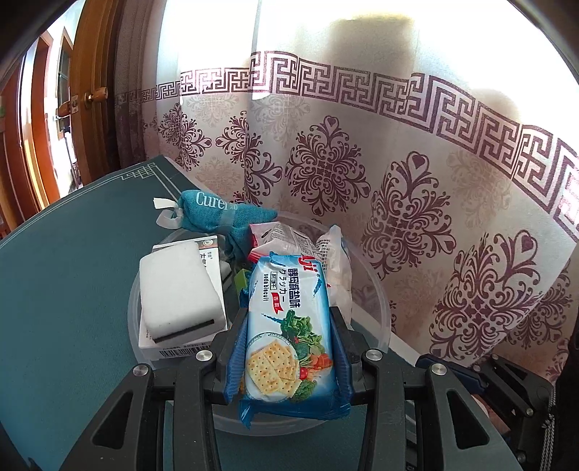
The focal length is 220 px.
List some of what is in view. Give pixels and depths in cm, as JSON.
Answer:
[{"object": "bowl", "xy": [379, 301], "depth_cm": 18.8}, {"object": "cracker packet", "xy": [286, 326], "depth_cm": 10.2}]

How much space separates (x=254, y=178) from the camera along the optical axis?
0.828 ft

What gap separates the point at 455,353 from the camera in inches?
6.10

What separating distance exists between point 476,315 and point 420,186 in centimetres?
12.0

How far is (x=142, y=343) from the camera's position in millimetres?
112

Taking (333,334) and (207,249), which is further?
(207,249)

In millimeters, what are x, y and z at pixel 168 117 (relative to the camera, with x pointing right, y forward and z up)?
(-352, 482, 394)

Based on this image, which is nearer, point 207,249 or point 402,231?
point 207,249

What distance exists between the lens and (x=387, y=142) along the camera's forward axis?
18.9 cm

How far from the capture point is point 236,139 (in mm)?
371

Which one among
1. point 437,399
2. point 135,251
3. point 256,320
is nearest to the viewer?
point 437,399

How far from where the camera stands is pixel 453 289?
0.160 meters

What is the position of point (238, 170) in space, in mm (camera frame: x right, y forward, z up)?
(-105, 415, 169)

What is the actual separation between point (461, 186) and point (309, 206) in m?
0.221

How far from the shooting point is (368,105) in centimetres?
19.9

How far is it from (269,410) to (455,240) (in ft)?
0.716

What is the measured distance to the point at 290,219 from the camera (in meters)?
0.259

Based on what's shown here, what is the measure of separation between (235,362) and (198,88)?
0.410 m
